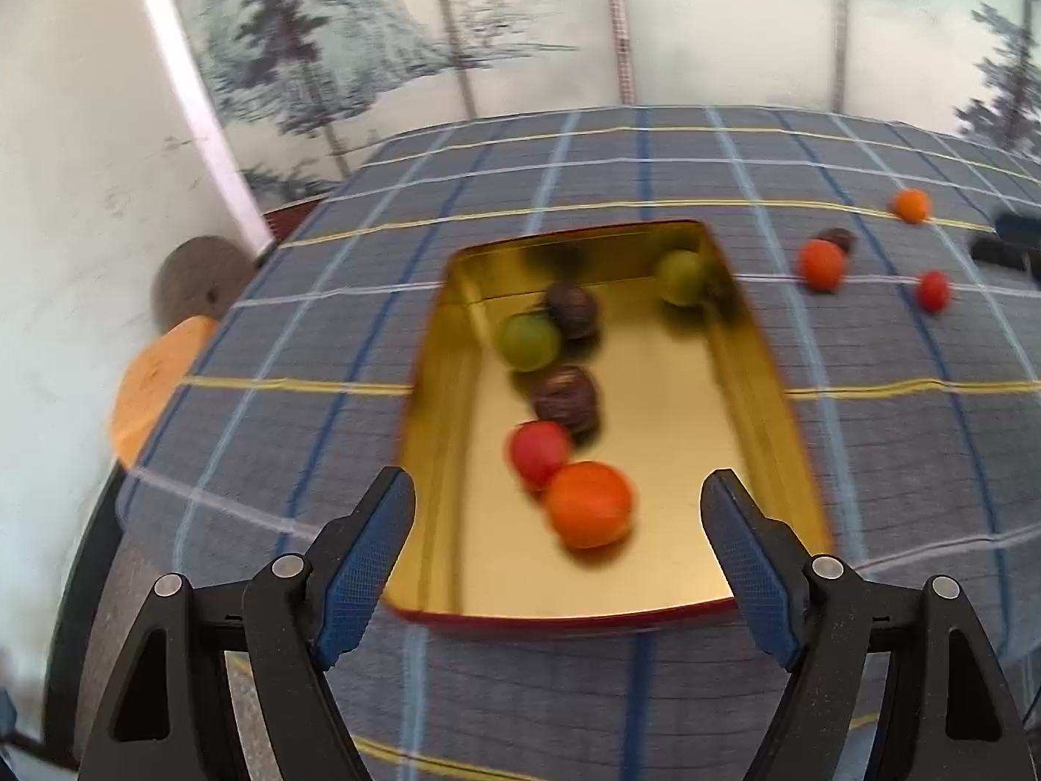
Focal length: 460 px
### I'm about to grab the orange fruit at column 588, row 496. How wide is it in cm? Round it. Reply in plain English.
About 4cm across.

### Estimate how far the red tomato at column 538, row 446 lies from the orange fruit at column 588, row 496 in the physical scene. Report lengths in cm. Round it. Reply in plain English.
Best guess: 4cm.

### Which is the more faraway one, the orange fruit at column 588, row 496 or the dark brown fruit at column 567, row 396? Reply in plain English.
That would be the dark brown fruit.

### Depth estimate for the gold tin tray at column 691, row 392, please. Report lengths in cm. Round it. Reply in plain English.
Looks like 25cm.

